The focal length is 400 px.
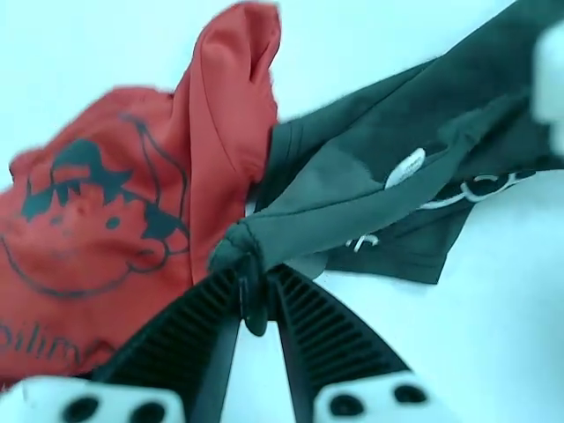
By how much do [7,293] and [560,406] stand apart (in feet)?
1.104

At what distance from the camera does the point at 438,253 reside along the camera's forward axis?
237 millimetres

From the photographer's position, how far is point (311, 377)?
0.084m

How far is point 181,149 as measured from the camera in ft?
0.846

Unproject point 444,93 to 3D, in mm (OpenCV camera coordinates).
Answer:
(87, -63, 215)

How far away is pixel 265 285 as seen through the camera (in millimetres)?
128

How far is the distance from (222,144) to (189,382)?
168 mm

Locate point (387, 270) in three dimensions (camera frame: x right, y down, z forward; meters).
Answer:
(0.065, 0.037, 0.249)

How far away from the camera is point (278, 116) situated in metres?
0.270

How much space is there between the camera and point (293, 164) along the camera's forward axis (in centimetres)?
24.6

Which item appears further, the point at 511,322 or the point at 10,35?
the point at 10,35

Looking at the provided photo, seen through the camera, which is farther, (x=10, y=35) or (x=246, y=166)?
(x=10, y=35)

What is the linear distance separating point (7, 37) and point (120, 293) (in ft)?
0.799

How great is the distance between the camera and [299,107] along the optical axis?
0.266 m

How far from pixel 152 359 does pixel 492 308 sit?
218mm

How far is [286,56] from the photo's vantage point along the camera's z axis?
0.269 metres

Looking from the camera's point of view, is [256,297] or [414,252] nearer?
[256,297]
